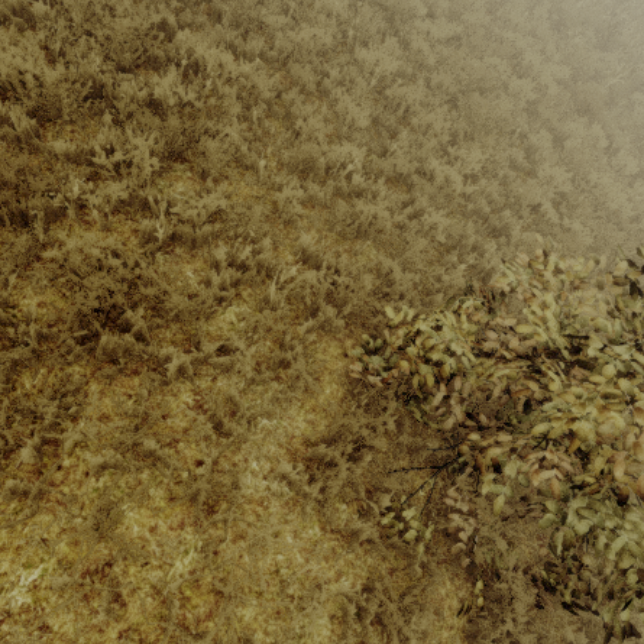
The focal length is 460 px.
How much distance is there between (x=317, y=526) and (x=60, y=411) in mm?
2159

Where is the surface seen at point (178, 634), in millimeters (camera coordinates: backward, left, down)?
(-3534, 945, 2086)

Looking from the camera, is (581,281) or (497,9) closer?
(581,281)

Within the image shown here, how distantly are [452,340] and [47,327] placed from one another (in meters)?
3.25

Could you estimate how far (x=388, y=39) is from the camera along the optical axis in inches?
269

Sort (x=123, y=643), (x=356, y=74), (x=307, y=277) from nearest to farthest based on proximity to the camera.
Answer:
(x=123, y=643), (x=307, y=277), (x=356, y=74)

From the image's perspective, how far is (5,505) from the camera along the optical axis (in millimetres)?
3518

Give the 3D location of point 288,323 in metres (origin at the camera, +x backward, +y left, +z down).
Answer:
(-4.72, 0.31, -0.01)

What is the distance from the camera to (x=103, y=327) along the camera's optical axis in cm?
404

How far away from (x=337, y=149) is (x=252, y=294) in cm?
207

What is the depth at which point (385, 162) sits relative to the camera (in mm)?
5456

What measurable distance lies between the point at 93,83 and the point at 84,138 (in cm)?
64

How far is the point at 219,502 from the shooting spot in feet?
12.8

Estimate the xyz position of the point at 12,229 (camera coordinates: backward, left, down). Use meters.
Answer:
(-4.24, 2.69, -0.84)

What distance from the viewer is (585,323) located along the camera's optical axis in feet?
11.0

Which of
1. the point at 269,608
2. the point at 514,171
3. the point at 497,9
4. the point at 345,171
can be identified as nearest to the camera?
the point at 269,608

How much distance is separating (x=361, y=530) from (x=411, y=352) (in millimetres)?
1481

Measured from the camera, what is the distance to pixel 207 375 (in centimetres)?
427

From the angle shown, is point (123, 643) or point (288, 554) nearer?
point (123, 643)

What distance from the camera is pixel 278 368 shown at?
4.49 m

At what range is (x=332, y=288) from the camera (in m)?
4.57

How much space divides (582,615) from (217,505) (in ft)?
10.6

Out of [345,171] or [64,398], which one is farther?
[345,171]
